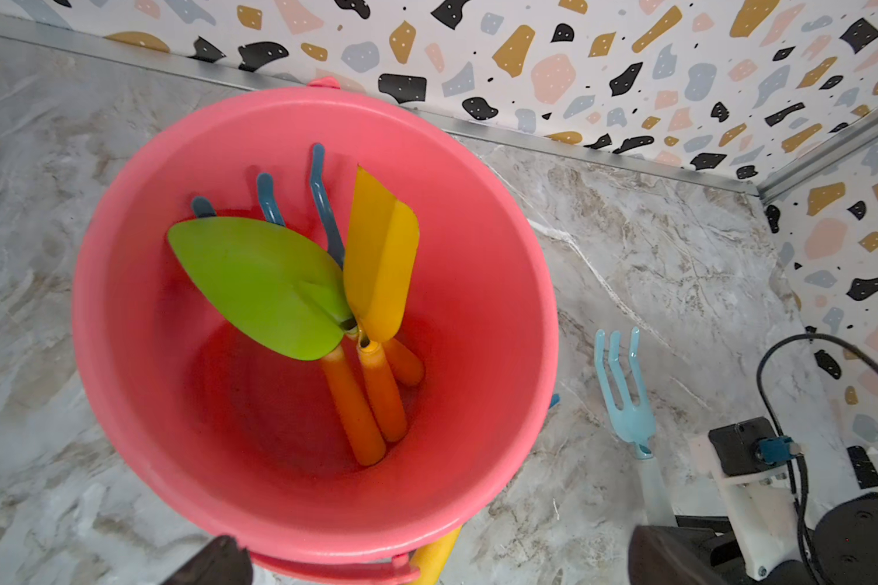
Scanning sideways across the image, starting from which edge, left or right, would the green spade turn up later?
Right
If a hand at the photo's centre reaches for the green spade, does it go left or right?
Left
Would moving the gripper left in the camera's view bring it closer to the dark-blue rake?
Yes
If the dark-blue rake were reflected across the gripper in the camera view, which side of the gripper would it end up on, left or right?
Right
